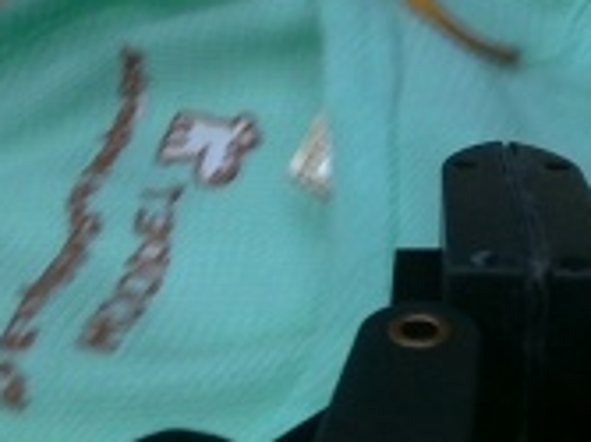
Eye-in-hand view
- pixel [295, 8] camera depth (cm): 19.1
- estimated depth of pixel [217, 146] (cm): 18.6
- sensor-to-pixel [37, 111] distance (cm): 20.1
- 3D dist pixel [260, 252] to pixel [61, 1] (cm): 8.7
